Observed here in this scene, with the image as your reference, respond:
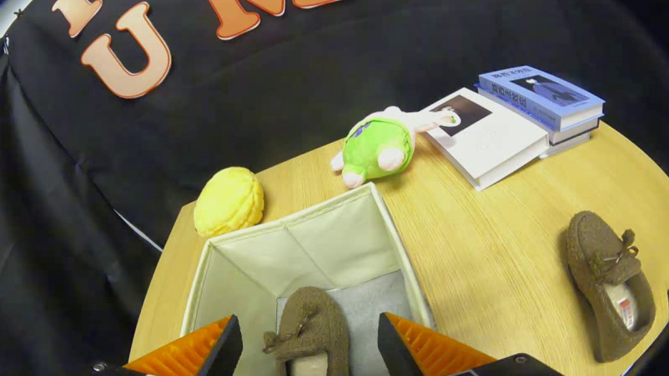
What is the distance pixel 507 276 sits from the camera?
26.1cm

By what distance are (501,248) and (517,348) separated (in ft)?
0.490

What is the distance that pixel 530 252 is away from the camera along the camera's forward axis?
0.887ft

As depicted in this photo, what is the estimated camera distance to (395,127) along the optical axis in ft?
1.360

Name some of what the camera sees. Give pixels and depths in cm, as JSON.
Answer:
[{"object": "yellow round plush", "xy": [229, 200], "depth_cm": 48.5}, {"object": "wooden table", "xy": [485, 247], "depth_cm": 30.8}, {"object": "open cream fabric storage box", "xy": [303, 238], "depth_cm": 26.6}]

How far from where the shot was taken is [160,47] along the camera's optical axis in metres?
0.505

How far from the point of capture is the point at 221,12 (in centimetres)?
47.9

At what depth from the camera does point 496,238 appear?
1.017 feet

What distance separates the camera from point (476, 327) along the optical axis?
229 millimetres

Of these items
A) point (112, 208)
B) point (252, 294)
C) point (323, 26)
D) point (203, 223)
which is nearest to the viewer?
point (252, 294)

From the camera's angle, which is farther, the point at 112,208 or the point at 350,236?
the point at 112,208

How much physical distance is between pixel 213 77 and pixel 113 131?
395 mm

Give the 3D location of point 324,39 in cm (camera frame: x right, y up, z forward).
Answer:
(-1.4, 40.9, 56.5)

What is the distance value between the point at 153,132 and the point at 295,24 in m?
0.522

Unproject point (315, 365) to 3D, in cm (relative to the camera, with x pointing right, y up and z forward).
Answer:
(-1.6, -22.9, 24.7)

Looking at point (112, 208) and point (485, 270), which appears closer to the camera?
point (485, 270)

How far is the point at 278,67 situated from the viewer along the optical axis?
0.602m

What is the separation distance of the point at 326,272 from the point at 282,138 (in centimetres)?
52.0
